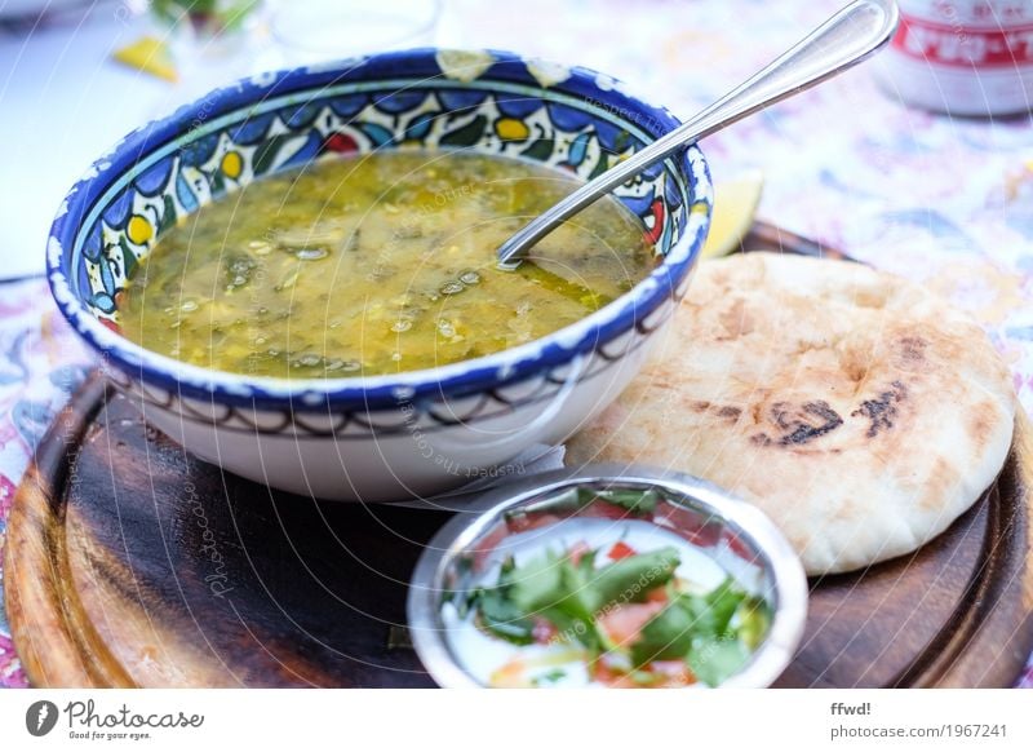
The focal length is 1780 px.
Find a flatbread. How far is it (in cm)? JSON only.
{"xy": [819, 405], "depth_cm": 42.8}
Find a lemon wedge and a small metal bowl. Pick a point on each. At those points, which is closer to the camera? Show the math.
Lemon wedge: at (732, 213), depth ≈ 51.5 cm
Small metal bowl: at (570, 500), depth ≈ 41.1 cm
Comparison: 41.1 < 51.5
Answer: small metal bowl
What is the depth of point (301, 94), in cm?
47.2
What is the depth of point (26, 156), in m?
0.584
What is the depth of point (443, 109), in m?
0.483
